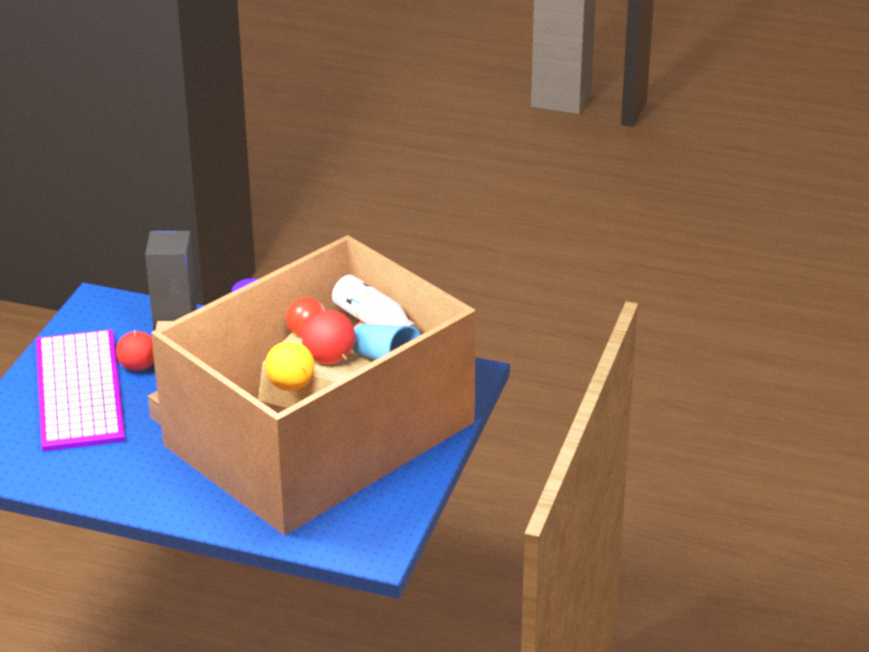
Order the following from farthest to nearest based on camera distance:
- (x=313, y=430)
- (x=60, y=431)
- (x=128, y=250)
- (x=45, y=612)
1. (x=128, y=250)
2. (x=45, y=612)
3. (x=60, y=431)
4. (x=313, y=430)

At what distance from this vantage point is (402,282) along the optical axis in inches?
123.18

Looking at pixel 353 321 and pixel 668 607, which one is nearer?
pixel 353 321

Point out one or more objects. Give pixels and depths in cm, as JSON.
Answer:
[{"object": "bottle", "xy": [368, 303], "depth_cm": 312.1}]

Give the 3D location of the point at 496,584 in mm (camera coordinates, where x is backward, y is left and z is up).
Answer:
(-3756, -119, -498)

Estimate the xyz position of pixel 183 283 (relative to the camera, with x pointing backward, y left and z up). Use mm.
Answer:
(-3233, 416, 70)

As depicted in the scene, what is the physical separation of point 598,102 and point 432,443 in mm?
2411

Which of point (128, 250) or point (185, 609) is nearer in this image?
point (185, 609)

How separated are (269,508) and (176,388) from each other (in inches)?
9.45

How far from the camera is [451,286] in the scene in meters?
4.596

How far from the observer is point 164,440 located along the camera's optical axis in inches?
122.04

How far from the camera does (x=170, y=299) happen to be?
3.250 metres

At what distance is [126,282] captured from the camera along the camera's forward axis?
439.7 centimetres

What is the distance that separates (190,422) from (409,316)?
40.1 cm

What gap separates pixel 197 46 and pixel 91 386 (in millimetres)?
1104

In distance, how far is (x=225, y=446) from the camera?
116.31 inches

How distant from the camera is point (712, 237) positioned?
476.7 cm

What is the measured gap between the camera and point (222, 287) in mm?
4453
